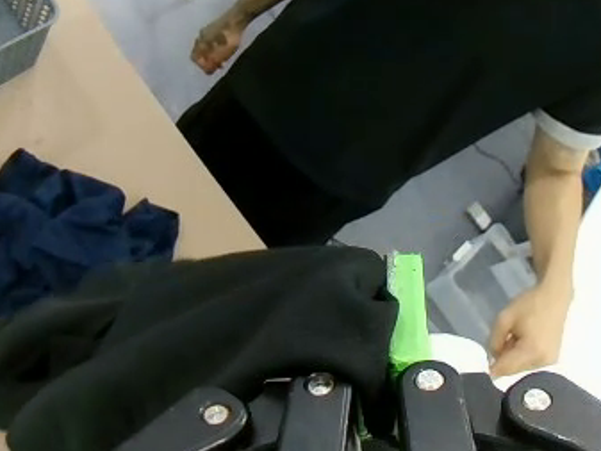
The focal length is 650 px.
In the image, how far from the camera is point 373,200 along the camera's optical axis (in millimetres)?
1048

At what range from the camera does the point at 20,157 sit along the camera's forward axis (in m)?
0.800

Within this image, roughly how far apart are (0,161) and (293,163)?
1.473ft

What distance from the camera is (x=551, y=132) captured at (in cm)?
84.7

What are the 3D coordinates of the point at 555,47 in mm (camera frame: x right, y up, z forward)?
(304, 213, 717)

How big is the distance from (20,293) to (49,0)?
1.221ft

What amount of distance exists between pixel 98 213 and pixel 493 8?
534 mm

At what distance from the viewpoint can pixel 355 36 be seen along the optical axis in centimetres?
84.4

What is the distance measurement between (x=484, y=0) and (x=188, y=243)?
514mm

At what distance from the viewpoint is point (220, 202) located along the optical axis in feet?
3.131

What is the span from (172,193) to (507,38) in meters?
0.506

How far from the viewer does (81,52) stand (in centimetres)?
91.1

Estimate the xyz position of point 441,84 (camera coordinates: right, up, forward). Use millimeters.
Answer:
(181, 183, 816)

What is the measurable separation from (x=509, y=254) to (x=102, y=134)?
5.825 feet

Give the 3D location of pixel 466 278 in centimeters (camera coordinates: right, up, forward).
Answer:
(58.0, -19.5, 224.1)

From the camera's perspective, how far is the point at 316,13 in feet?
2.891

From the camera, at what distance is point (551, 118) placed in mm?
828

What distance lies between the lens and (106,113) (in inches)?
35.77
